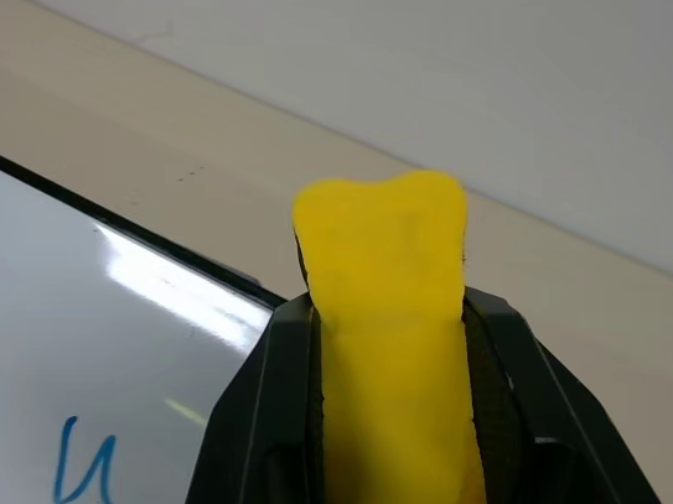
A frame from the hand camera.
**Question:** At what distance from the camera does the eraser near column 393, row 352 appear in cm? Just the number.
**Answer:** 8.5

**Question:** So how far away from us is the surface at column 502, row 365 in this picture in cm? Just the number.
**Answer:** 7.1

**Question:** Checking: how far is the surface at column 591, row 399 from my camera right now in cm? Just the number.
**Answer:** 6.7

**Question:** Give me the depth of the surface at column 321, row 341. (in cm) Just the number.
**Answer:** 8.6

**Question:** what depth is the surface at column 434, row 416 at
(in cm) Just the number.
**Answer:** 8.1

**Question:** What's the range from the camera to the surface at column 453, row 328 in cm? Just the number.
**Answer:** 8.6

